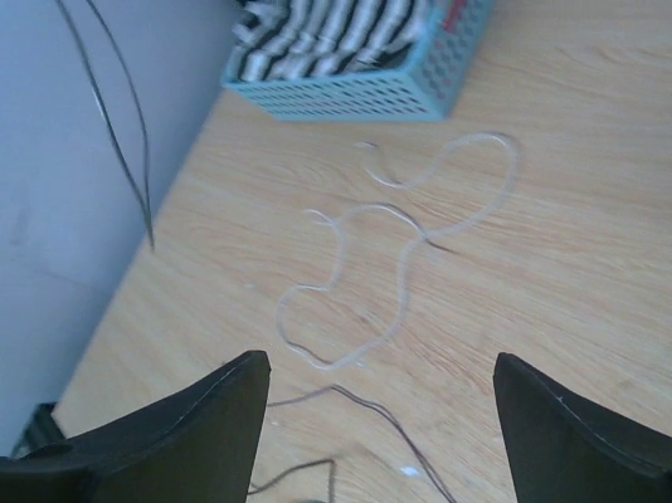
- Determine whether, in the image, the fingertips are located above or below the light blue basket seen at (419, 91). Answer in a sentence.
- In the image, the fingertips are below the light blue basket seen at (419, 91).
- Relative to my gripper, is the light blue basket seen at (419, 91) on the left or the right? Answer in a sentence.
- In the photo, the light blue basket is found to the right of the gripper.
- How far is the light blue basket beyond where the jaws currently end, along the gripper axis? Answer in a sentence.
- The approach depth from the fingertips to the light blue basket is about 13.7 in.
